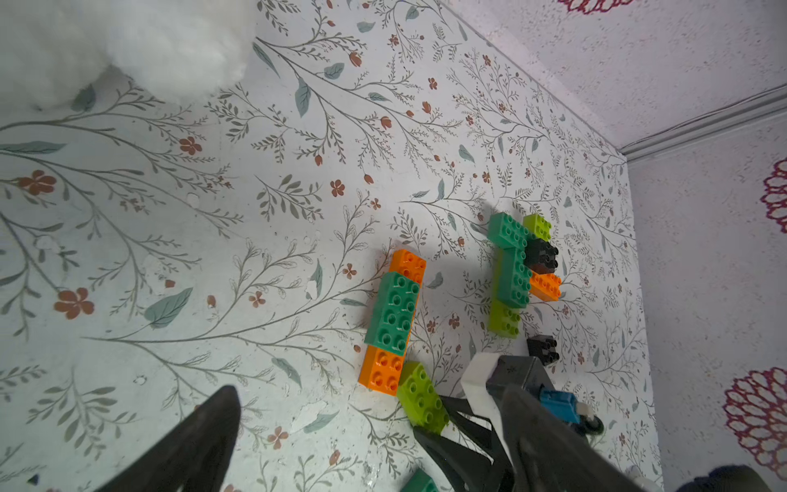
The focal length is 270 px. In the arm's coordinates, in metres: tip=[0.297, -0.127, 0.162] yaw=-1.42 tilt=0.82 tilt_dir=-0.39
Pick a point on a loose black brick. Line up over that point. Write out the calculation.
Loose black brick: pixel (542, 346)
Where the gripper would land: (283, 343)
Error right in the image: about 0.338 m
Error up in the image: about -0.023 m
Image right, in the arm's axes = (cos(yaw), sin(yaw)) = (cos(-1.42), sin(-1.42)) = (0.150, -0.989)
Image up, in the arm's axes = (-sin(yaw), cos(yaw)) = (0.989, 0.150)
Move = error right * image right + error up * image up = 0.338 * (0.150, -0.989) + (-0.023) * (0.989, 0.150) = (0.028, -0.338) m
Target = tip + move = (0.297, -0.127) + (0.028, -0.338) = (0.325, -0.465) m
Length of the move = sqrt(0.028^2 + (-0.338)^2) = 0.339 m
Lined up already (within 0.02 m)? 0.339 >= 0.02, so no
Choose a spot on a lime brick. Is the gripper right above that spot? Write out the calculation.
Lime brick: pixel (421, 397)
Where the gripper would land: (283, 343)
Error right in the image: about 0.125 m
Error up in the image: about -0.051 m
Image right, in the arm's axes = (cos(yaw), sin(yaw)) = (cos(-1.42), sin(-1.42)) = (0.150, -0.989)
Image up, in the arm's axes = (-sin(yaw), cos(yaw)) = (0.989, 0.150)
Move = error right * image right + error up * image up = 0.125 * (0.150, -0.989) + (-0.051) * (0.989, 0.150) = (-0.032, -0.131) m
Target = tip + move = (0.297, -0.127) + (-0.032, -0.131) = (0.265, -0.258) m
Length of the move = sqrt((-0.032)^2 + (-0.131)^2) = 0.135 m
Lined up (within 0.02 m)? 0.135 >= 0.02, so no
